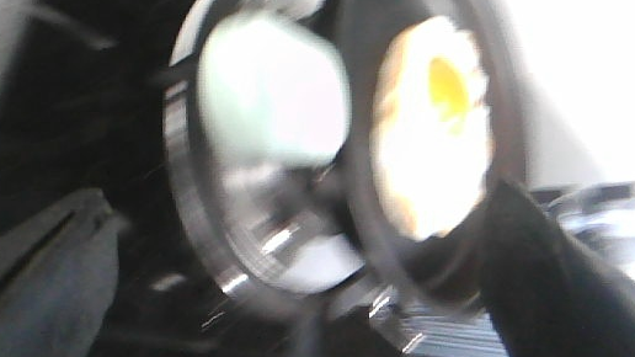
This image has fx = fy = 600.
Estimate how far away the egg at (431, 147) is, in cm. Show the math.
Real size: about 10.0 cm
Endpoints: (421, 22), (439, 236)
Size in pixels = sqrt((439 - 421)^2 + (236 - 22)^2) = 215 px
Depth = focal length * real size / size in pixels = 600 * 10.0 / 215 = 27.9 cm
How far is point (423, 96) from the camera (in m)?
0.278
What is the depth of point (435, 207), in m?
0.271
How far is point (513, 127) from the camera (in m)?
0.327
